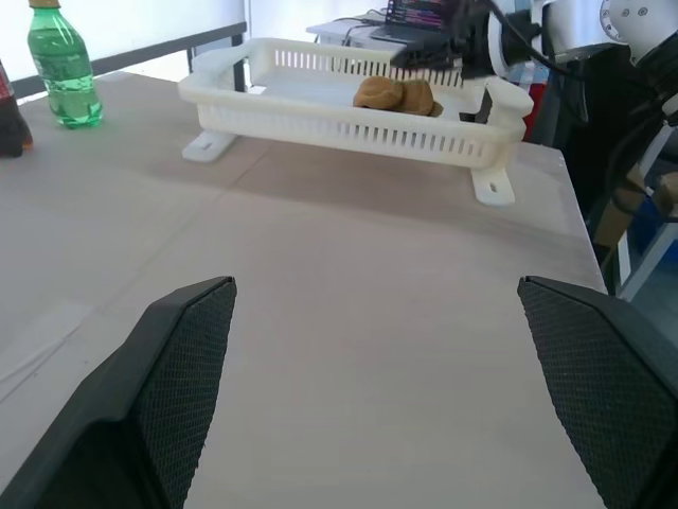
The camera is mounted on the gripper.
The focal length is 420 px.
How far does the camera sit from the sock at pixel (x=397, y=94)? Maybe 444 mm.
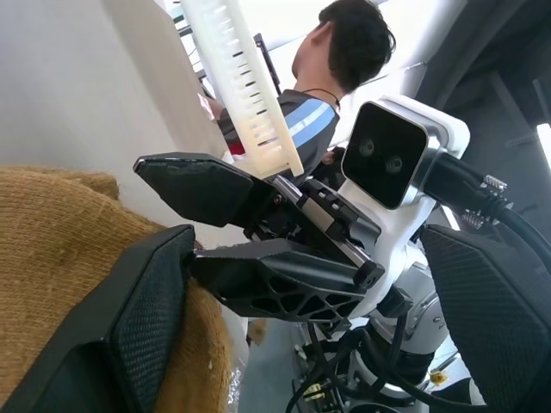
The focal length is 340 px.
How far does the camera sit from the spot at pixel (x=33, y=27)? Maybe 166 mm.
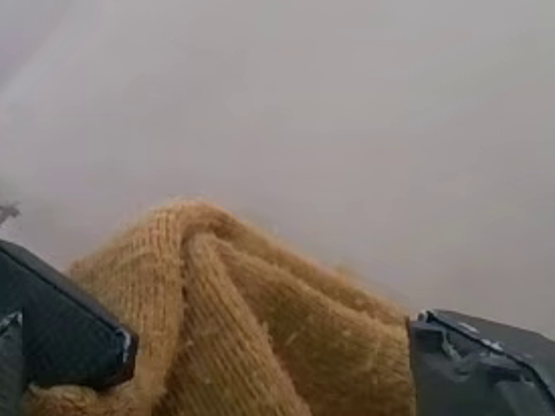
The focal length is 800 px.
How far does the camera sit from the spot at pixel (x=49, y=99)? Maybe 212 mm.
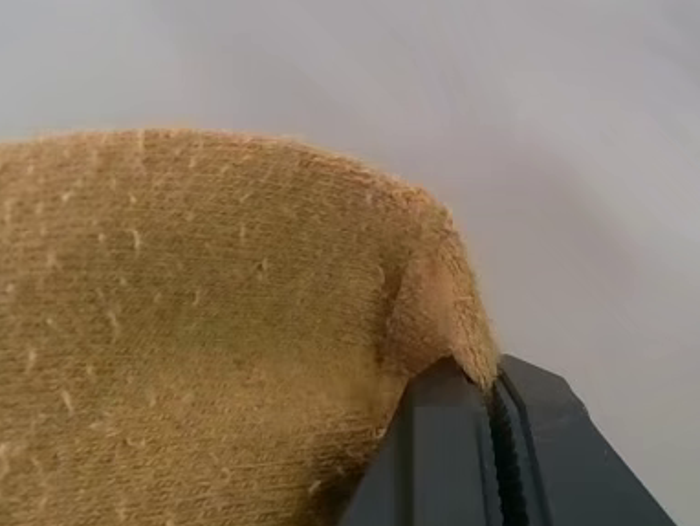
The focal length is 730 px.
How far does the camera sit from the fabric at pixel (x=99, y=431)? Maybe 78 mm.
